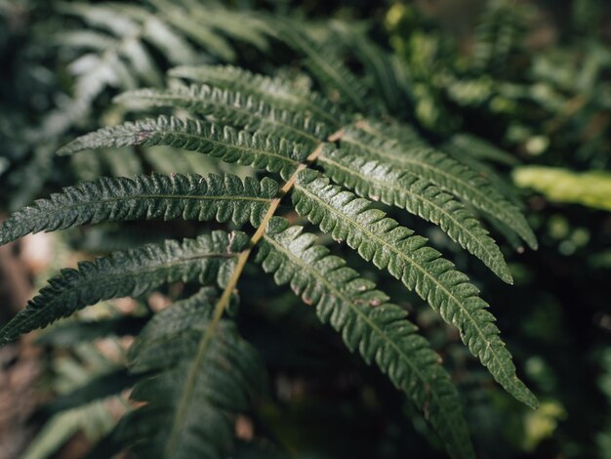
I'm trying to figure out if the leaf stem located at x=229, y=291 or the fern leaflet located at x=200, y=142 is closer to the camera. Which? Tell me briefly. The leaf stem is in front.
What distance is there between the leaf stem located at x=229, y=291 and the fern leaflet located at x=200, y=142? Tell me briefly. Roughly 2 inches in a straight line.
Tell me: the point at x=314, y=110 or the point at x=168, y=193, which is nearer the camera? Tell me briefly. The point at x=168, y=193.
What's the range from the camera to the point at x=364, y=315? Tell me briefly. 7 inches or so.
